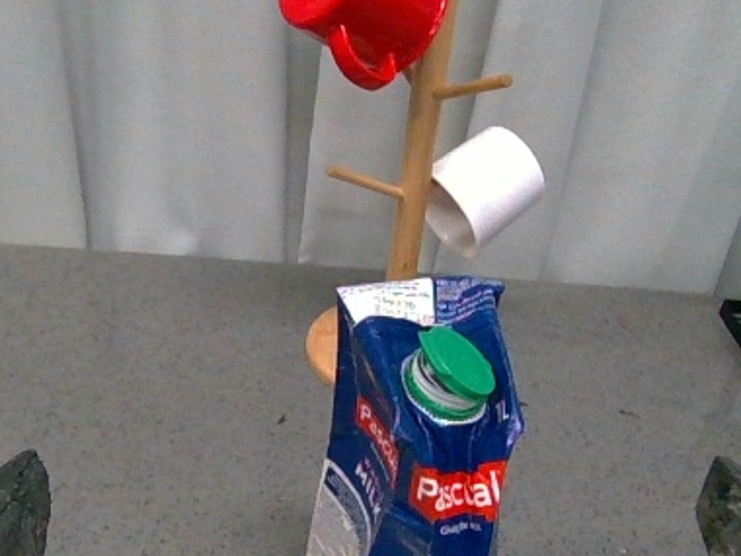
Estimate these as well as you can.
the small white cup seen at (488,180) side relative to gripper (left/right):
right
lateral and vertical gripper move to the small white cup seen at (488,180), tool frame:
right: 118 mm, down: 99 mm
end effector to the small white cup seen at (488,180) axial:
421 mm
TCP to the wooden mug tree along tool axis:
406 mm
